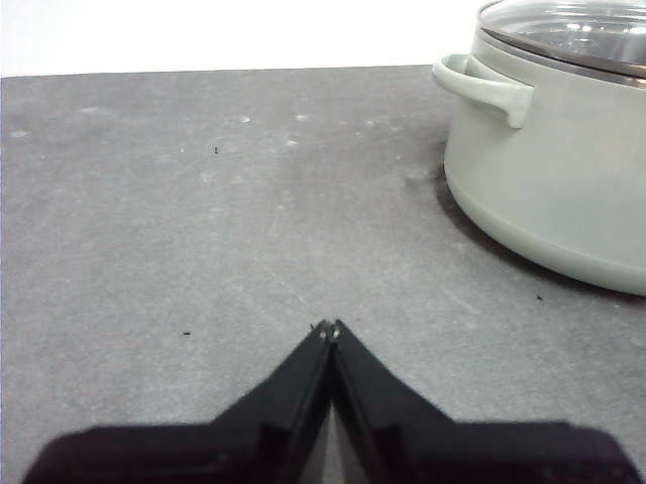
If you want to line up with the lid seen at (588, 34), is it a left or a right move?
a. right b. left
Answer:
a
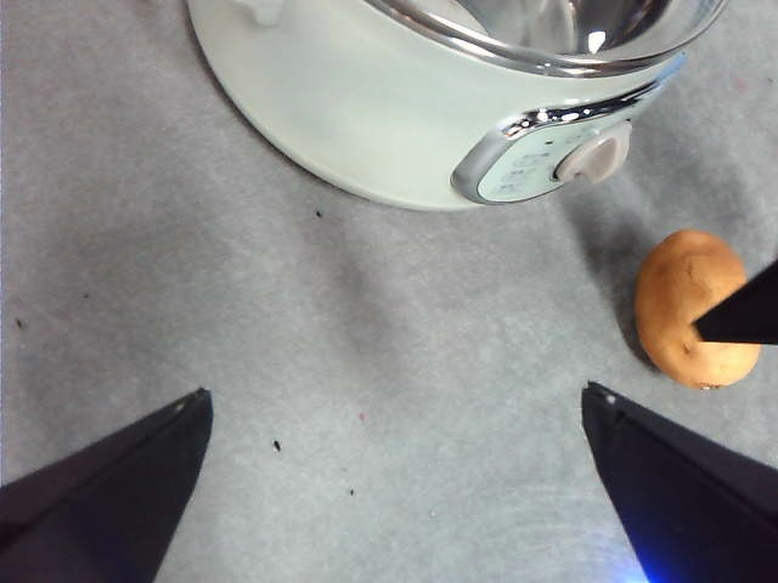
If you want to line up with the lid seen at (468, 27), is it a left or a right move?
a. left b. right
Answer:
b
